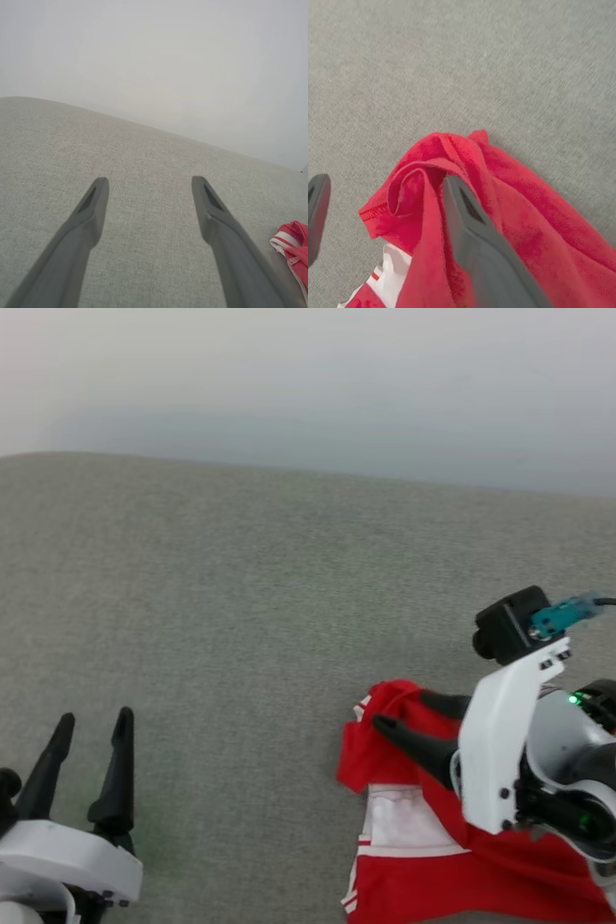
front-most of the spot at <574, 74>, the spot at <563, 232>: the spot at <563, 232>
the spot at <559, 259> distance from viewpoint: 6.2 inches
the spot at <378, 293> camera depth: 7.1 inches
